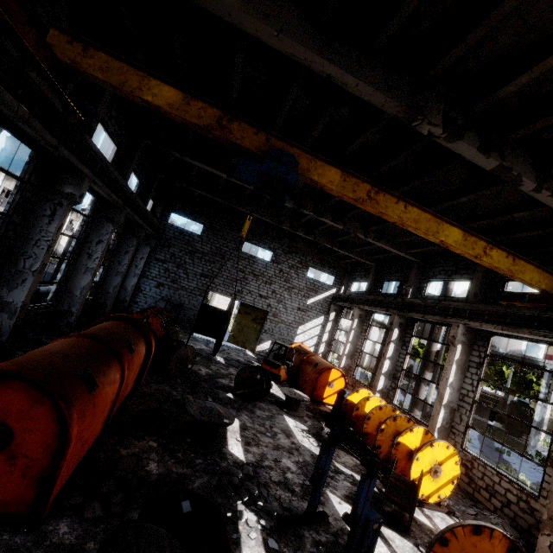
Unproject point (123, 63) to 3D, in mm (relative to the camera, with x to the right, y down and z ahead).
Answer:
(-3633, -5073, 6586)

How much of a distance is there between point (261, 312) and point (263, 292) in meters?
1.90

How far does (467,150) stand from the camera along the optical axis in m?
7.47

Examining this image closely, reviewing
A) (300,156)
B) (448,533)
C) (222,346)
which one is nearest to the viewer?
(448,533)

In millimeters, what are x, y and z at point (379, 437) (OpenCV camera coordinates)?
(3907, 6097, 10461)

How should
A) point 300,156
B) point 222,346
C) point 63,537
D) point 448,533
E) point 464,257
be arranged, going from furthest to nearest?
point 222,346 > point 464,257 > point 300,156 > point 448,533 > point 63,537

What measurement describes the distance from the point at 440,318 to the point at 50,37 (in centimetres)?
1699

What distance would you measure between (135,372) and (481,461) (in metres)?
13.5

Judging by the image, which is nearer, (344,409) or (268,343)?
(344,409)

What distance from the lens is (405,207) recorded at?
27.7 ft

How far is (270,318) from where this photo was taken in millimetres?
24484

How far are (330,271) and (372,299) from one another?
6.82 meters

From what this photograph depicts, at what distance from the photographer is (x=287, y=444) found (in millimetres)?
9867

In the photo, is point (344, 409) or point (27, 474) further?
point (344, 409)

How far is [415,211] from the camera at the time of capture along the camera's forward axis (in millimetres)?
8508

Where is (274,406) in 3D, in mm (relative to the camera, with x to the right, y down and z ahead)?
(-102, 6169, 13117)

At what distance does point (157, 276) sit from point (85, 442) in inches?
706

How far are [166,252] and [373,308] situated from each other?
16.6m

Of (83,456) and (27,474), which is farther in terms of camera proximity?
(83,456)

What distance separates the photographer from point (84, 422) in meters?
5.04

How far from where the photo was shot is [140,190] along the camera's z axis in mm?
17422

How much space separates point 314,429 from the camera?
11742 mm

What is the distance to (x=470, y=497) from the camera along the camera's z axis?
10.7 m
